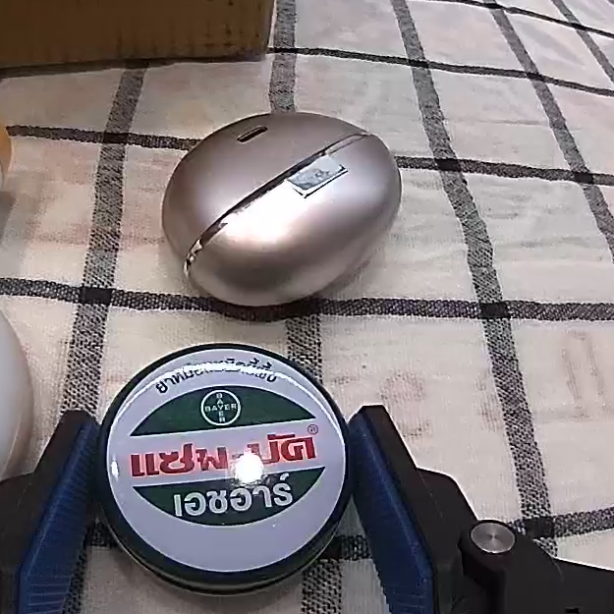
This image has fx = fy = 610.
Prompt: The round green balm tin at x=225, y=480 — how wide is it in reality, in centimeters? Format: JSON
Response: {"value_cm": 4.6}

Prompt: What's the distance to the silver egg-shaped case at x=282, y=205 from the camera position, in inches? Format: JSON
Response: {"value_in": 5.1}

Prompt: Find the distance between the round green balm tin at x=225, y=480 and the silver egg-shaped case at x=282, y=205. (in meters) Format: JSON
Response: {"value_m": 0.059}

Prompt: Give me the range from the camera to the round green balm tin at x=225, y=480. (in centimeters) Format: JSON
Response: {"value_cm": 10.0}

